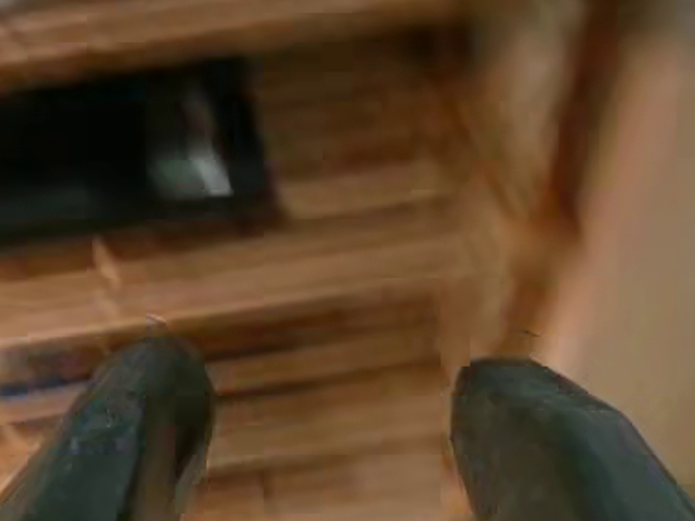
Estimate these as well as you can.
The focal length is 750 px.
The distance from the camera to the surface at (91, 24) is 32.6 centimetres.
Comparing how far the surface at (388, 424) and the surface at (647, 133) are from the camera, the nearer is the surface at (647, 133).
The vector from the surface at (153, 280) to the surface at (609, 313) has a length of 29.0 centimetres.
The range from the camera to the surface at (153, 280) is 47.3 centimetres.
Relative to the camera, the surface at (533, 306) is deeper than the surface at (583, 140) by 9.9 centimetres.
A straight line from the surface at (388, 424) to the surface at (583, 140) would be 45.6 centimetres long.
distance from the surface at (91, 24) to the surface at (647, 133) is roughly 27.0 centimetres
